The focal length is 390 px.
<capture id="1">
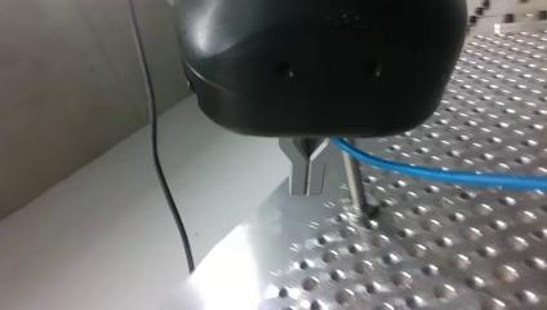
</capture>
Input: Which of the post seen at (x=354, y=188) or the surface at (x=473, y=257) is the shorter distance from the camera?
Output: The surface at (x=473, y=257).
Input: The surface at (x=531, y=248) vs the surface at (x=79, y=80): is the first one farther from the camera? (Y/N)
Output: N.
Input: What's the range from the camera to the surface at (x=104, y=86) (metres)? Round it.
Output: About 2.4 metres.
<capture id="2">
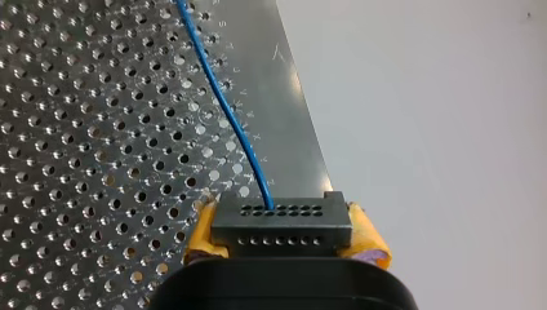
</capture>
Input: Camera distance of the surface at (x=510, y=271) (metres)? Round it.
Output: About 0.4 metres.
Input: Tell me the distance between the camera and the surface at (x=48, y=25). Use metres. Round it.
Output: About 0.3 metres.
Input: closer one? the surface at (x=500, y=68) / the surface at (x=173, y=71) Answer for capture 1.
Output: The surface at (x=500, y=68).
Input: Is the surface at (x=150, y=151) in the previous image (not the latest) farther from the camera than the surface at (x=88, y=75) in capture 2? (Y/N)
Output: Y.
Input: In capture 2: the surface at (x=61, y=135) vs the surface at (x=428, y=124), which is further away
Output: The surface at (x=428, y=124).
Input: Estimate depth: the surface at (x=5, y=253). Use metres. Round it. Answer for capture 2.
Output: About 0.3 metres.
